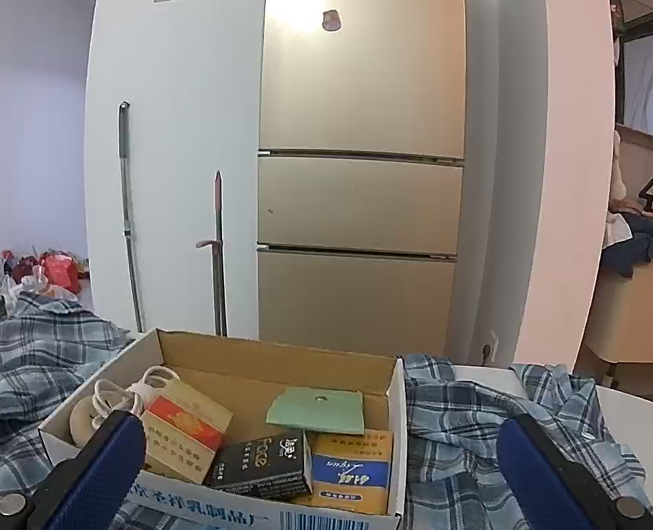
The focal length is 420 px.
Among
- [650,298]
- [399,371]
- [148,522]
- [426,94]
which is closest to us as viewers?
[148,522]

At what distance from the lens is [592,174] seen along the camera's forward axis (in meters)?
1.029

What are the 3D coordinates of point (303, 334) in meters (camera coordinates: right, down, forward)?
(-0.061, 0.189, 1.137)

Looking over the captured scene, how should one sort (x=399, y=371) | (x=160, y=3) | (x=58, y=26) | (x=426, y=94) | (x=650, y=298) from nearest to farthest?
(x=399, y=371), (x=426, y=94), (x=650, y=298), (x=160, y=3), (x=58, y=26)

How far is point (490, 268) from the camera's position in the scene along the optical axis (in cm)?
148.5

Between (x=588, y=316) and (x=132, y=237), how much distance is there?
1.793 m

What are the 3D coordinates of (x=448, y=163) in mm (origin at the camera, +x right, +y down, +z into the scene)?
(304, -256, 1002)

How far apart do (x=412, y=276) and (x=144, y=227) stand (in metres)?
1.151

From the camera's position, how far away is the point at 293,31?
0.951m

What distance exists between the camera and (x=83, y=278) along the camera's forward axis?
2988 millimetres

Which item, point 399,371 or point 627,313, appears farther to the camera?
point 627,313

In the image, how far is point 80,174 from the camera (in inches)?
120.16

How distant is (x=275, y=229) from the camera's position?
107.9cm

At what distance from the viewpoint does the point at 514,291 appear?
1243 millimetres

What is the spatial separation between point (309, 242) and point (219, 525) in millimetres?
893

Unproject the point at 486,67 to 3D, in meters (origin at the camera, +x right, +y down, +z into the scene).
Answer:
(0.609, -0.760, 1.399)

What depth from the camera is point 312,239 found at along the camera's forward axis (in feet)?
3.526

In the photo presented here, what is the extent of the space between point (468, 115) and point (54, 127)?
2.986 metres

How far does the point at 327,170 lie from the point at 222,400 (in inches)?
30.55

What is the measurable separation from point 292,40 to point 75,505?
1.088 metres

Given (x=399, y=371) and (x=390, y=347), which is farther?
(x=390, y=347)

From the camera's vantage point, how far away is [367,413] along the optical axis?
1.116ft

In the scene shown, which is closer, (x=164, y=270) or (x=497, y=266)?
(x=497, y=266)
